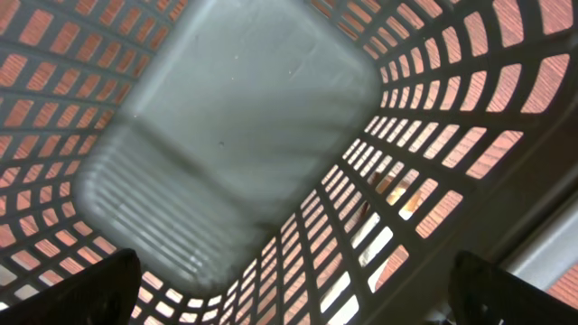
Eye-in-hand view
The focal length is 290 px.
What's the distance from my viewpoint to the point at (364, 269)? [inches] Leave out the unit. 6.5
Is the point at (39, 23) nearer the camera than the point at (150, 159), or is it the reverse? point at (39, 23)
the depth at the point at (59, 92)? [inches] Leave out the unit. 10.0
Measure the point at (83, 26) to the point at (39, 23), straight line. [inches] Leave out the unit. 1.2
